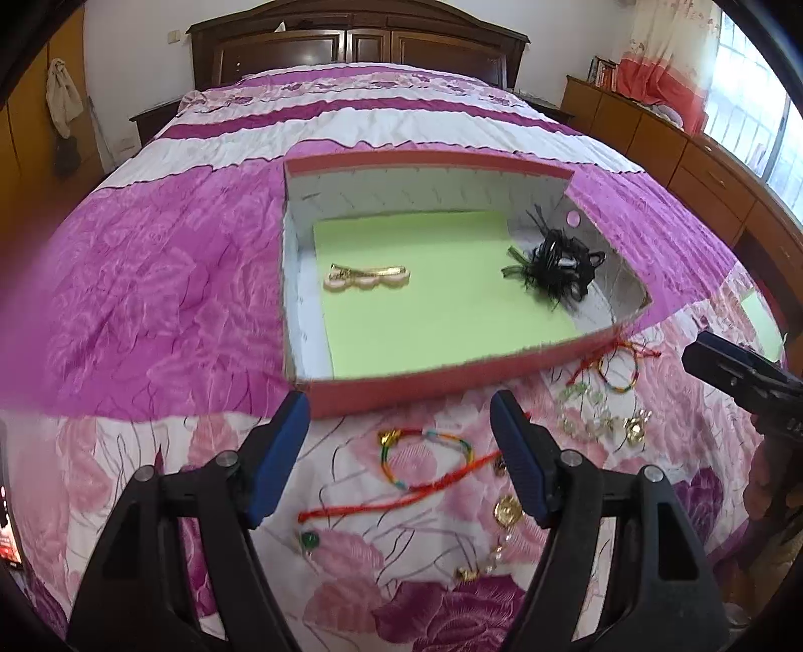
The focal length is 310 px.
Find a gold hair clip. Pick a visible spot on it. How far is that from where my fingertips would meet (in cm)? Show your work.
Where the fingertips would meet: at (396, 401), depth: about 13.1 cm
Gold hair clip: at (366, 277), depth: about 23.3 cm
Forward = object depth - fingertip depth = 23.3 - 13.1 = 10.2 cm
Right of the fingertips: about -2.3 cm
Down from the fingertips: about -6.8 cm
Distance = sqrt(forward^2 + right^2 + down^2) = sqrt(10.2^2 + (-2.3)^2 + (-6.8)^2) = 12.5 cm
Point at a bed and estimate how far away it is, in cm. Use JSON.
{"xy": [165, 260], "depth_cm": 21.9}
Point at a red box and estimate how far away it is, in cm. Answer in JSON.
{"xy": [401, 386], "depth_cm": 15.2}
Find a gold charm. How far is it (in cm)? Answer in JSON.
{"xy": [508, 511], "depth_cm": 14.2}
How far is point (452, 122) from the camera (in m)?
0.60
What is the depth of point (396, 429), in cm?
17.0
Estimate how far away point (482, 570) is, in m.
0.12
